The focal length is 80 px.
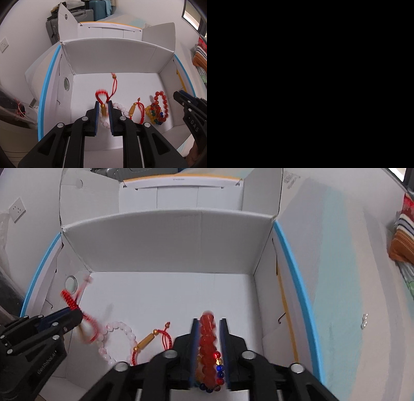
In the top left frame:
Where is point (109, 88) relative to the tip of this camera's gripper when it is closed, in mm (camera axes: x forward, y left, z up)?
(90, -18, 27)

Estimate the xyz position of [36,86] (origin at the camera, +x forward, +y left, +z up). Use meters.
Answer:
(0.229, 0.257, -0.005)

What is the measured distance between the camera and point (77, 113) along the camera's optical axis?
0.18m

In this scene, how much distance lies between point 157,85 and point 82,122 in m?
0.27

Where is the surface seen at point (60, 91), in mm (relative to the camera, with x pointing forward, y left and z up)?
(142, 84, -12)

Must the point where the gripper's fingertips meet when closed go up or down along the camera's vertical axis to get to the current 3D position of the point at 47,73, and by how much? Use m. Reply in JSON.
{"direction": "up", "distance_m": 0.052}

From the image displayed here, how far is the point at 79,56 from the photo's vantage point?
0.574 feet

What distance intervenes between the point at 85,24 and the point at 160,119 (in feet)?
1.55

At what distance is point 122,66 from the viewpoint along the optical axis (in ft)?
0.73

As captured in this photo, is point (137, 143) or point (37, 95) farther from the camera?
point (37, 95)

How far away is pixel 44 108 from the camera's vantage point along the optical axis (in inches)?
3.15

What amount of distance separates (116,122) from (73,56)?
167 mm

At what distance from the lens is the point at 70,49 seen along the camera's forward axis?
0.502 feet

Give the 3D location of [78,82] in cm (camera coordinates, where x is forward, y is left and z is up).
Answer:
(22.6, 7.1, 0.9)

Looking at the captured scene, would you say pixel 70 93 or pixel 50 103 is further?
pixel 70 93

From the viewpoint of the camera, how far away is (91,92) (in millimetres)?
213

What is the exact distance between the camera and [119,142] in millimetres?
153

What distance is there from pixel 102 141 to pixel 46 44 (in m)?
0.89

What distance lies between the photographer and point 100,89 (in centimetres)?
21.8

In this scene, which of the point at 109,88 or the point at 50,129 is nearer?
the point at 50,129

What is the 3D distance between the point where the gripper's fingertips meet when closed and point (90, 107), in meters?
0.07

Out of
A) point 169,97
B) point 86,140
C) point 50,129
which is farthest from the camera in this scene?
point 169,97

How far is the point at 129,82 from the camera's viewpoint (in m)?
0.23

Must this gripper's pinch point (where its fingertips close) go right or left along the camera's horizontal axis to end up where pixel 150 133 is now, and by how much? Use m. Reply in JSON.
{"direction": "right", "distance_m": 0.040}

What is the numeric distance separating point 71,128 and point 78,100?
14.2cm

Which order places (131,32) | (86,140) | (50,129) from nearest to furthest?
1. (50,129)
2. (86,140)
3. (131,32)

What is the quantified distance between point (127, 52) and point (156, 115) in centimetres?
19.1
